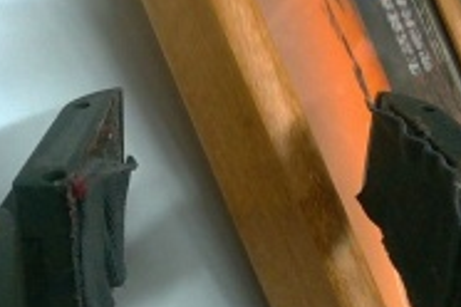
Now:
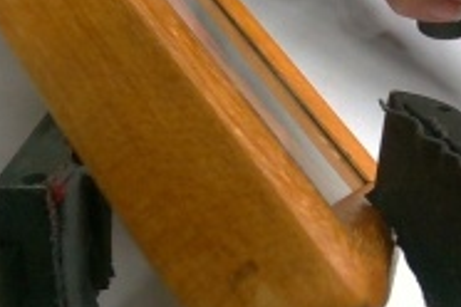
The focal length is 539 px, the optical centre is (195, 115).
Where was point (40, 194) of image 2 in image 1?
on the gripper
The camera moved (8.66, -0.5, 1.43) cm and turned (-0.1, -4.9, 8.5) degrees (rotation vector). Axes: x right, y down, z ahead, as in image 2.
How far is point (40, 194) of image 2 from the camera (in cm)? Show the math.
Match in image 1: it moves with the camera, so can't triangulate
Estimated depth ≈ 7.0 cm
